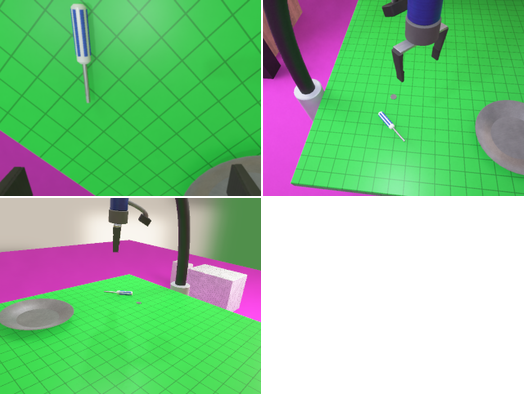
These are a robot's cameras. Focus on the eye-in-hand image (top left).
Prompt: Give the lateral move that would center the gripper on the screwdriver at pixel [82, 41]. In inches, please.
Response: left: 2.7 inches

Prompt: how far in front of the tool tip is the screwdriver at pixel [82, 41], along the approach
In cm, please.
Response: 19.7 centimeters

